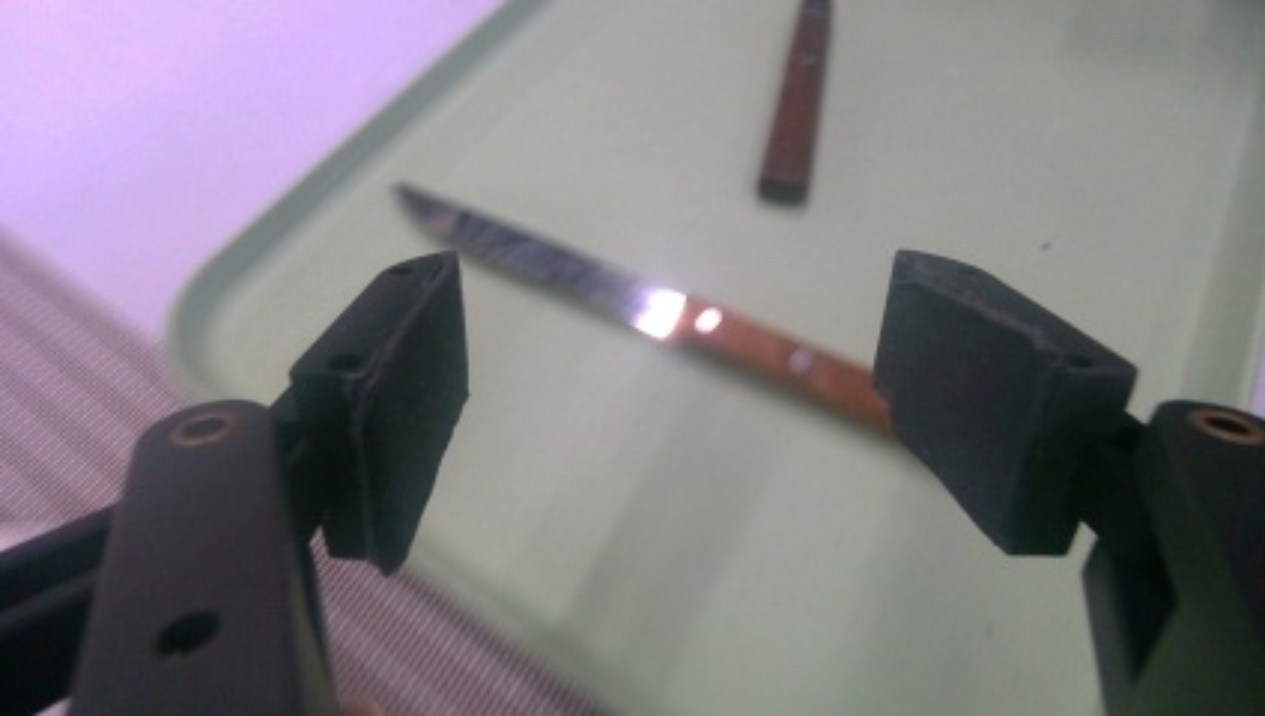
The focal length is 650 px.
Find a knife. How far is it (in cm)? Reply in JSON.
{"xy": [628, 299], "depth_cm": 18.9}
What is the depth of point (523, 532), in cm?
16.1
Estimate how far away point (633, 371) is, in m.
0.182
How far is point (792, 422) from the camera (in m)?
0.173
